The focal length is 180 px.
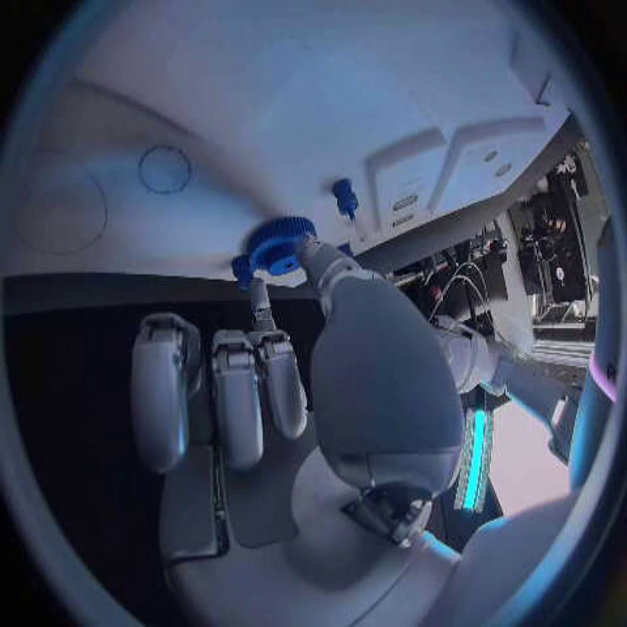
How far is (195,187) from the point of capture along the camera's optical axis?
0.07 meters

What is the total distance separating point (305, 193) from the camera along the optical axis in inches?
3.99

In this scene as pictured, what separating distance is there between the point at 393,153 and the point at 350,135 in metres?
0.03

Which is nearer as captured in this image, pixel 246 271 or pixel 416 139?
pixel 416 139

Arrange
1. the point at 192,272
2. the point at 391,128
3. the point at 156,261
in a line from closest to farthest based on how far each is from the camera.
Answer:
1. the point at 391,128
2. the point at 156,261
3. the point at 192,272

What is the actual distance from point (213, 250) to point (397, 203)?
15.2cm

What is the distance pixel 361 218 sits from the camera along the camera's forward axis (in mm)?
153

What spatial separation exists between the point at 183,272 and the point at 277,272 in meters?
0.08

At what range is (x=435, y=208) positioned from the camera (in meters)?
0.14

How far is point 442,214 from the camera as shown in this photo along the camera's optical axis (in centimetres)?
18.4

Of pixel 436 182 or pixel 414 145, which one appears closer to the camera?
pixel 414 145

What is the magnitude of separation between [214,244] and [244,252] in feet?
0.10

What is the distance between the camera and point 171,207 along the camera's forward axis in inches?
2.62

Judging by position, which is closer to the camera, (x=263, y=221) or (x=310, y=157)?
(x=310, y=157)

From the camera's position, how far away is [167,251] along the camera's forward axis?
3.66 inches

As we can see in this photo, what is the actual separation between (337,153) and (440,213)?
0.616ft

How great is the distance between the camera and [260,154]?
66mm

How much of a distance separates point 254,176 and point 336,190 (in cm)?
5.2

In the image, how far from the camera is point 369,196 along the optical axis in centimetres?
12.0

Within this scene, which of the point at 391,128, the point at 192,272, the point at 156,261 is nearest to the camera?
the point at 391,128

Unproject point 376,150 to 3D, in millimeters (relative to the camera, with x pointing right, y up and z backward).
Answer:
(39, 74, -79)

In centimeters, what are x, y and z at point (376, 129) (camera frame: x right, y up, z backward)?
(3.4, 7.4, -6.6)

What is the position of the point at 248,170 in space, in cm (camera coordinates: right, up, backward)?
(-2.9, 5.5, -7.1)
